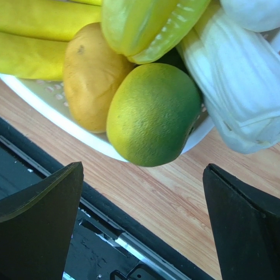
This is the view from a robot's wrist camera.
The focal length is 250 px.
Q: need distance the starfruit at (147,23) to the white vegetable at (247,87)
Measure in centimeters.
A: My estimate is 7.1 centimeters.
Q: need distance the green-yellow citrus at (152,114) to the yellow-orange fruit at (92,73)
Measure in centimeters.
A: My estimate is 6.3 centimeters.
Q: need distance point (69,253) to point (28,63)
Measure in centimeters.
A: My estimate is 29.5 centimeters.
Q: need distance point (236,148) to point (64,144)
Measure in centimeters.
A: My estimate is 24.6 centimeters.
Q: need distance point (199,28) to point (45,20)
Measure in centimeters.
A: My estimate is 13.6 centimeters.
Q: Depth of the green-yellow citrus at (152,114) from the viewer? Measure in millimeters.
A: Its depth is about 151 millimeters.
